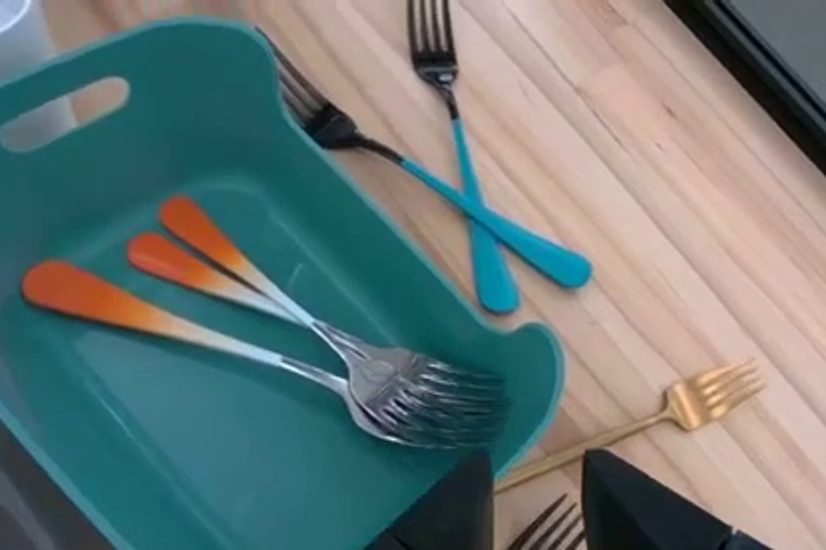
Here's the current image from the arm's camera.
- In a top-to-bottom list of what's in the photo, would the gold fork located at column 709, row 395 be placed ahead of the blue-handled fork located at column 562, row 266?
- no
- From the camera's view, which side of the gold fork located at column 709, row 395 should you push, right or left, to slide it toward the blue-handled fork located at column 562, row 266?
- right
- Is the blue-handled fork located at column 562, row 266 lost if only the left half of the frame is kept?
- yes
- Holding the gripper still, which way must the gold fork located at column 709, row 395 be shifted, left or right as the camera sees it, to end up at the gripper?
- left
